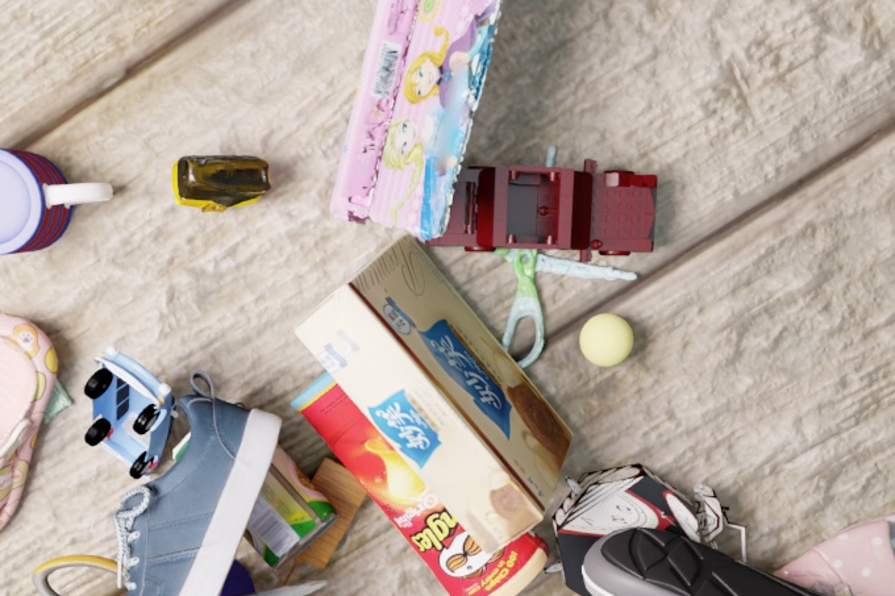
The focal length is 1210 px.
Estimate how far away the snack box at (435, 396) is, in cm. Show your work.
Edges: (351, 280), (548, 513)
Actual span across the line of sight ≈ 21.8 cm
Apparent span = √((548 - 351)² + (513 - 280)²) = 305 px
Distance from the camera = focal length · actual span / apparent span = 1210 · 21.8 / 305 = 86.5 cm
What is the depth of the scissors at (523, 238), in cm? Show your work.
Edges: (501, 338), (655, 210)
Actual span across the line of sight ≈ 15.3 cm
Apparent span = √((655 - 501)² + (338 - 210)²) = 200 px
Distance from the camera = focal length · actual span / apparent span = 1210 · 15.3 / 200 = 92.6 cm
